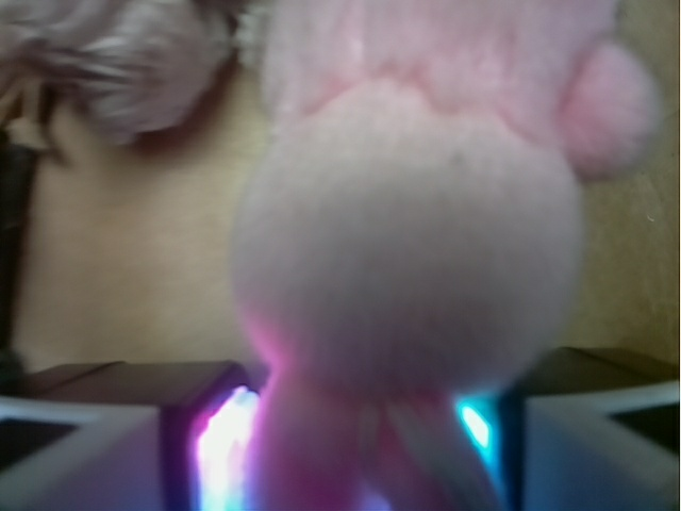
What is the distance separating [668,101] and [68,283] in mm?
137

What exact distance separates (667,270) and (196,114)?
0.108m

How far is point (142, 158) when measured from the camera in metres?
0.070

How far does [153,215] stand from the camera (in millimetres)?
70

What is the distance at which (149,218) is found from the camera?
70mm

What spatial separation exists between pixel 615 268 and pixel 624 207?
0.014 metres

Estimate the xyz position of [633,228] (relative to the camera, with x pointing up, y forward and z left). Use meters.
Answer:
(0.007, 0.072, -0.068)

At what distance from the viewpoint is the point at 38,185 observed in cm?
7.0

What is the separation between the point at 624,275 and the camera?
0.073 meters

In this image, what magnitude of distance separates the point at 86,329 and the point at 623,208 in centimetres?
11.8

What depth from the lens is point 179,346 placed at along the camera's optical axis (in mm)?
71

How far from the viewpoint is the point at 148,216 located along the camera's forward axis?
0.070 meters

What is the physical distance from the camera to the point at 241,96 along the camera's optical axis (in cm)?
6.9

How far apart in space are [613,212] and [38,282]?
0.411 feet

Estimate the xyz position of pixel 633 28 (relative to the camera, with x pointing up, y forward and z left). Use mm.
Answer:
(50, 65, -67)

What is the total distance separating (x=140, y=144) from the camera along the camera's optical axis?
71 millimetres

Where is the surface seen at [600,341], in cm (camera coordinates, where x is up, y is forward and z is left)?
(-1.8, 7.4, -6.2)

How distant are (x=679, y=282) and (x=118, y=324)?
0.124 meters
